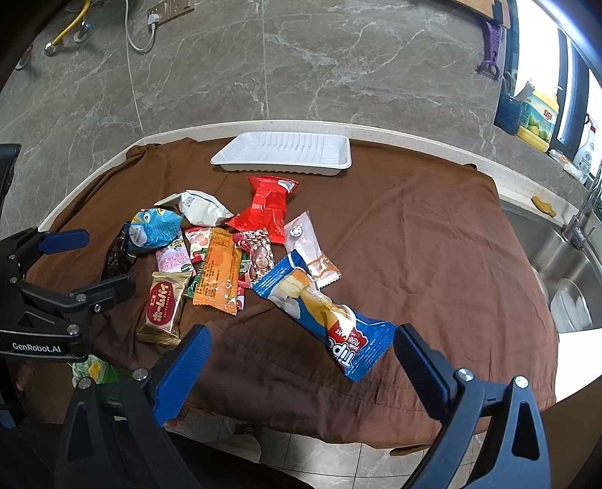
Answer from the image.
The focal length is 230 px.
<question>depth of the spot at pixel <295, 215>
I need it in mm. Just the number.</question>
<answer>336</answer>
<question>Tell me whether the spot at pixel <326, 437> is closer to the camera than the spot at pixel <326, 232>. True or false?</question>
<answer>true</answer>
<question>i need the depth for the spot at pixel <376, 193>
I need it in mm. Just the number.</question>
<answer>377</answer>
